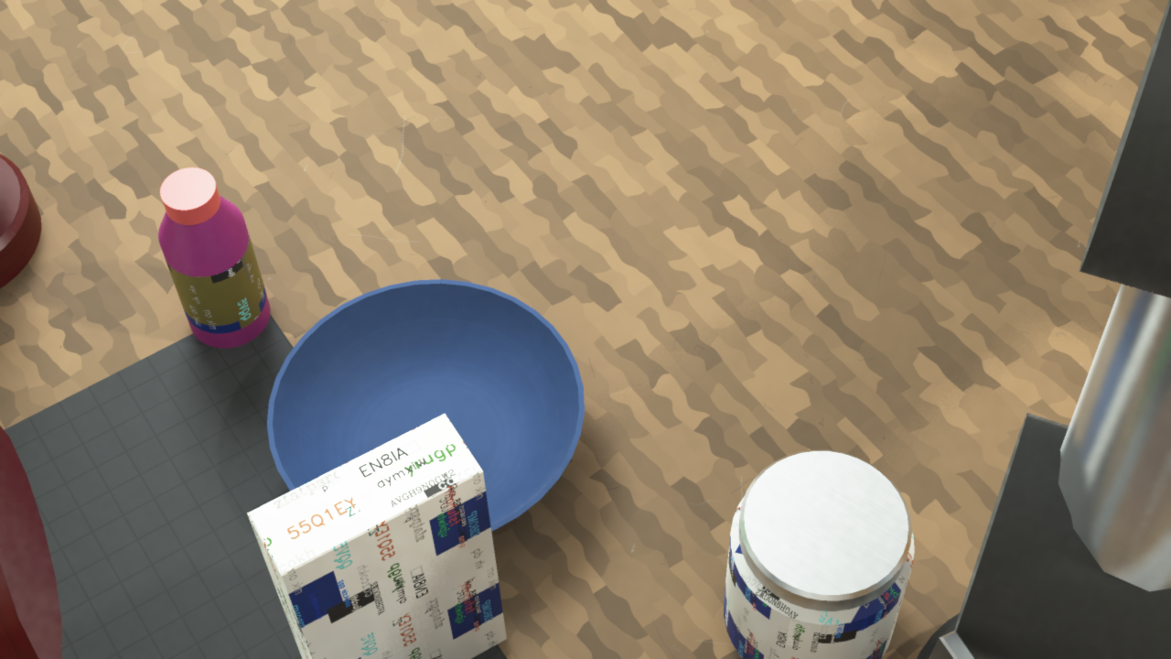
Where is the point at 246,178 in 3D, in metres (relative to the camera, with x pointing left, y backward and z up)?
(0.216, -1.072, 0.097)

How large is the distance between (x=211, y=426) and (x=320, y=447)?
0.07 m

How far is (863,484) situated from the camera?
2.668 ft

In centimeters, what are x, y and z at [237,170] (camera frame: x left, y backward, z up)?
(22.3, -107.6, 10.2)

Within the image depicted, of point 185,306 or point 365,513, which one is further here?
point 185,306

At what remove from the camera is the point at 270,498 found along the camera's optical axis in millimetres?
935

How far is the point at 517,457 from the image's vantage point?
36.99 inches

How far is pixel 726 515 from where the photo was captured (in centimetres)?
92.3

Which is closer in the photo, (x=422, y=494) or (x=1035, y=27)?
(x=422, y=494)

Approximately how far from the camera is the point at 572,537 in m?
0.92

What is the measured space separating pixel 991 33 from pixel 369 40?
420 mm

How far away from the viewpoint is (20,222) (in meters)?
1.01

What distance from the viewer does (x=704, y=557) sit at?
0.91 meters

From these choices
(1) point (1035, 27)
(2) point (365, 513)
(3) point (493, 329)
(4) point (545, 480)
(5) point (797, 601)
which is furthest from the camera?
(1) point (1035, 27)

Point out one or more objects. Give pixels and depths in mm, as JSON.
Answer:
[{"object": "box", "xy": [388, 554], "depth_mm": 749}, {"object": "jar", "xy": [817, 560], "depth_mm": 790}]

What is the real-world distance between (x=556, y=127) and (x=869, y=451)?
0.30 metres

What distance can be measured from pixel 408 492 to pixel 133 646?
0.24 m

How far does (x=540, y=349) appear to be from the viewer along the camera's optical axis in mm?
955
